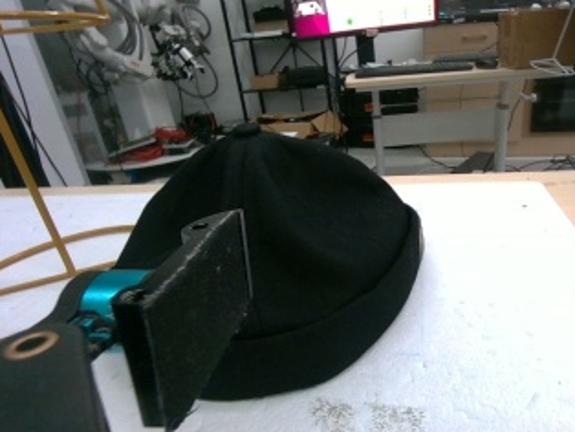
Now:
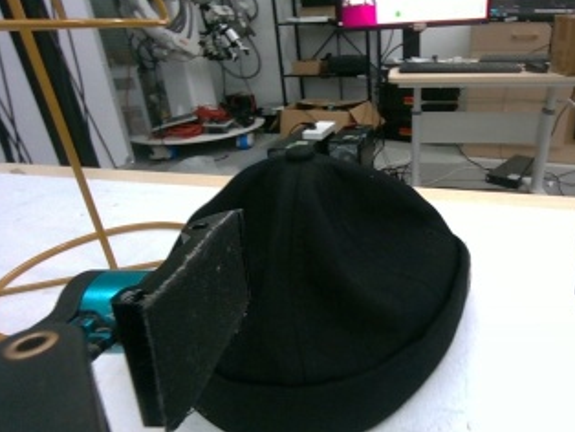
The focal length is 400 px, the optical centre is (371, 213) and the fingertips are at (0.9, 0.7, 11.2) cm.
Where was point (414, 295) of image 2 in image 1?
[366, 252]
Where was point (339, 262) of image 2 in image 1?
[290, 223]
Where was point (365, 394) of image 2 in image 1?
[322, 341]
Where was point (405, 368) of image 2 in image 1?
[360, 315]
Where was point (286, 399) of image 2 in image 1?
[246, 352]
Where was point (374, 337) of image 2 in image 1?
[328, 290]
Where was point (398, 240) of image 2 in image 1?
[349, 208]
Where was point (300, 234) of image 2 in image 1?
[250, 200]
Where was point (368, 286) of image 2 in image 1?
[320, 244]
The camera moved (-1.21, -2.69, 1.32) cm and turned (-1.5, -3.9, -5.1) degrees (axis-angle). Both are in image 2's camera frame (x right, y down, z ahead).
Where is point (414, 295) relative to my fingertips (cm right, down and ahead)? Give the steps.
In image 1: (366, 252)
Lens distortion: small
Corrected for the turn = (366, 252) rotated by (1.5, 3.9, 5.1) degrees = (390, 242)
Parallax in y = 242 − 295 = -53 px
Pixels from centre = 242 − 213 = 29 px
Depth = (focal length × move down − pixels from centre × move ahead) / parallax = (400 × (-2.69) − 29 × 1.32) / (-53) = (-1076 − 38.28) / (-53) = -1114.28 / (-53) = 21.0 cm
Right of the camera = (x − centre x) × depth / focal length = (414 − 371) × 21.0 / 400 = 2.3 cm
Down from the camera = (y − centre y) × depth / focal length = (295 − 213) × 21.0 / 400 = 4.3 cm
Offset = (right, down, depth) − fingertips = (2.3, 4.3, 21.0) − (0.9, 0.7, 11.2) = (1.4, 3.6, 9.8) cm
If I closed now, would that point be between the fingertips? no
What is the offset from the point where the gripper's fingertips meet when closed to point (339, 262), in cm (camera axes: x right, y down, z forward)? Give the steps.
In image 1: (290, 223)
Lens distortion: small
Corrected for the turn = (290, 223) rotated by (1.5, 3.9, 5.1) degrees = (318, 207)
Parallax in y = 207 − 262 = -55 px
Pixels from centre = 207 − 213 = -6 px
Depth = (focal length × move down − pixels from centre × move ahead) / parallax = (400 × (-2.69) − (-6) × 1.32) / (-55) = (-1076 − (-7.92)) / (-55) = -1068.08 / (-55) = 19.4 cm
Right of the camera = (x − centre x) × depth / focal length = (339 − 371) × 19.4 / 400 = -1.6 cm
Down from the camera = (y − centre y) × depth / focal length = (262 − 213) × 19.4 / 400 = 2.4 cm
Offset = (right, down, depth) − fingertips = (-1.6, 2.4, 19.4) − (0.9, 0.7, 11.2) = (-2.5, 1.7, 8.2) cm
If I closed now, would that point be between the fingertips? no
